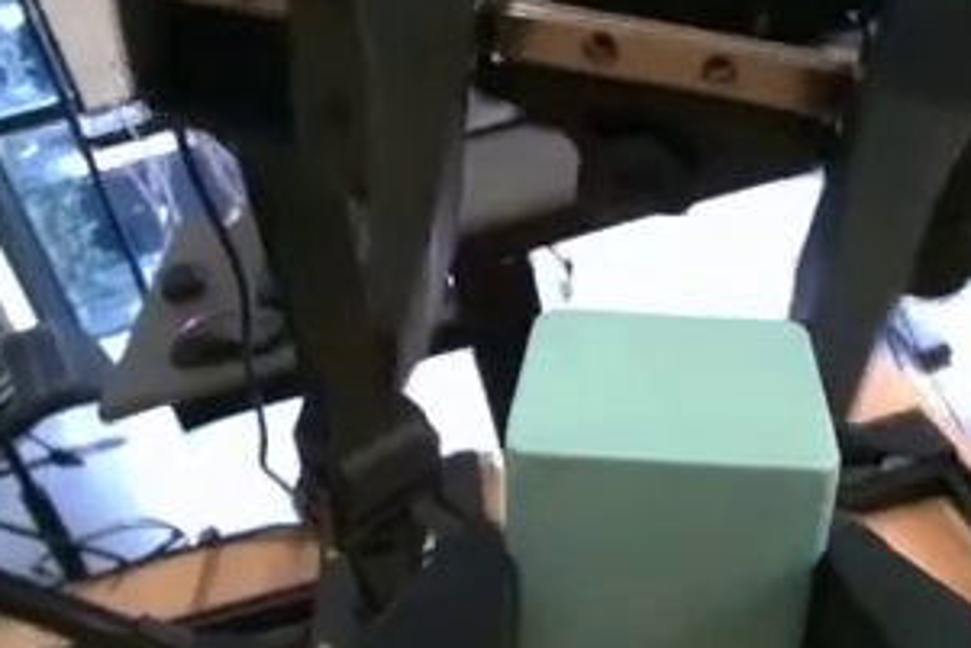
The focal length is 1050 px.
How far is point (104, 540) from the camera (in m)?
2.376
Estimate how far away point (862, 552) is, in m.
0.096
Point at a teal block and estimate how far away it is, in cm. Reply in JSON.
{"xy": [672, 459], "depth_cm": 9.0}
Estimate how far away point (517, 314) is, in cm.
103.7
